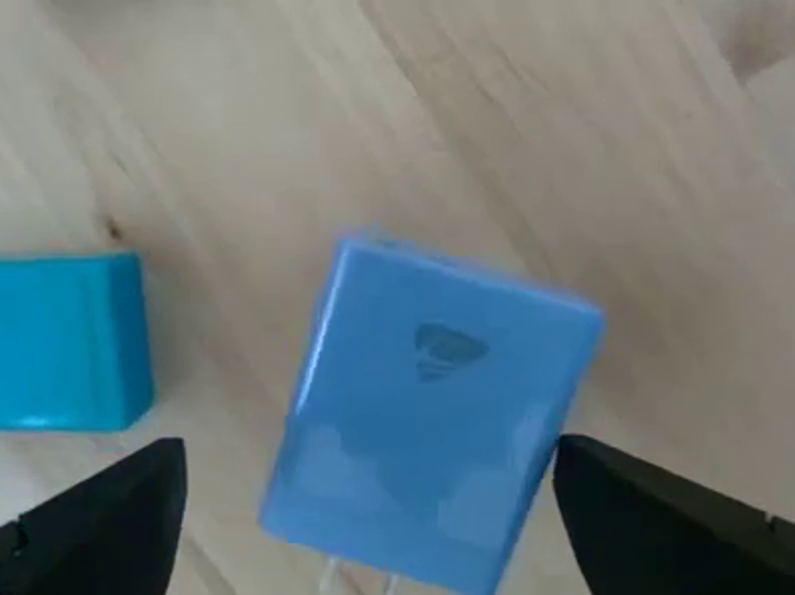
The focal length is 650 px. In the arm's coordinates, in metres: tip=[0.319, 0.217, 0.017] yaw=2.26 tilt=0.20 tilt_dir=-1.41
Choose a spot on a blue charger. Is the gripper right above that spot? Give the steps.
Blue charger: at (432, 440)
Spot straight below the gripper: (379, 465)
Error right in the picture ≈ 0.009 m
Error up in the picture ≈ 0.007 m
Picture right, in the arm's axes = (cos(yaw), sin(yaw)) = (cos(2.26), sin(2.26)) = (-0.636, 0.772)
Picture up, in the arm's axes = (-sin(yaw), cos(yaw)) = (-0.772, -0.636)
Move = error right × picture right + error up × picture up = 0.009 × (-0.636, 0.772) + 0.007 × (-0.772, -0.636) = (-0.011, 0.002) m
New position = tip + move = (0.319, 0.217) + (-0.011, 0.002) = (0.308, 0.219) m
Length of the move = √((-0.011)² + 0.002²) = 0.011 m
Lined up (within 0.02 m)? 0.011 < 0.02, so yes
